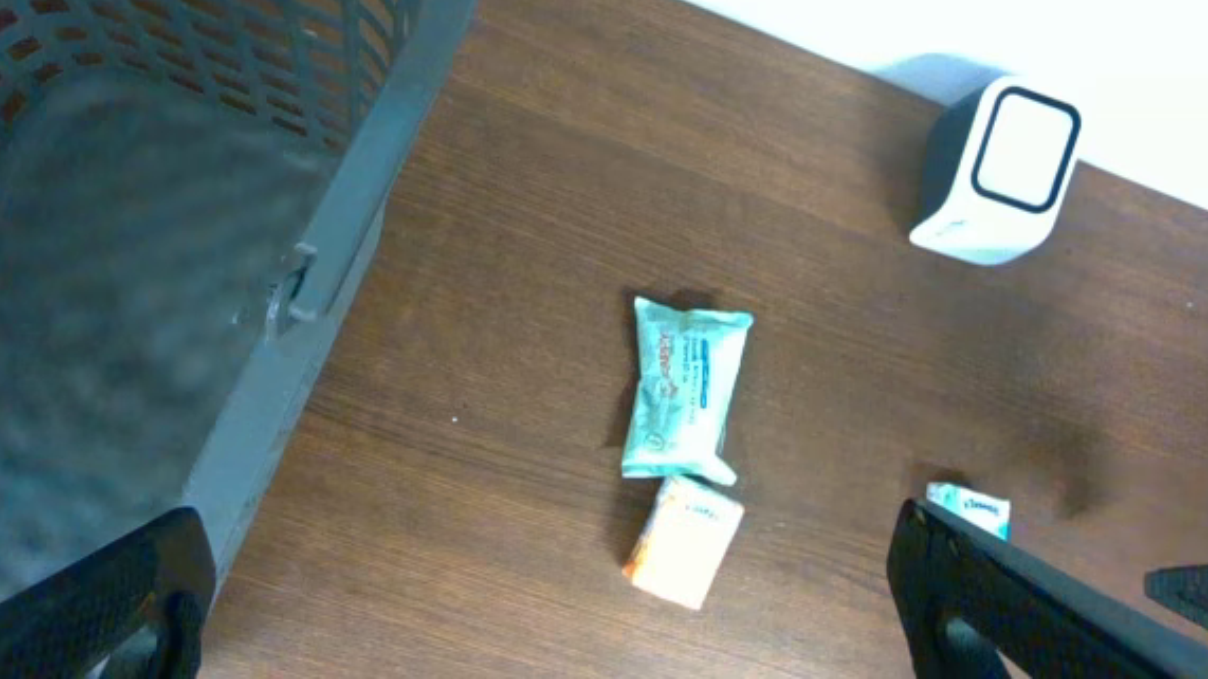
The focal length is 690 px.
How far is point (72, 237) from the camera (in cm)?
44.7
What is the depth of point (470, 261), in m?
0.501
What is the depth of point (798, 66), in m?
0.589
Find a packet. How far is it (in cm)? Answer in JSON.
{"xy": [692, 341], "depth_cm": 49.0}
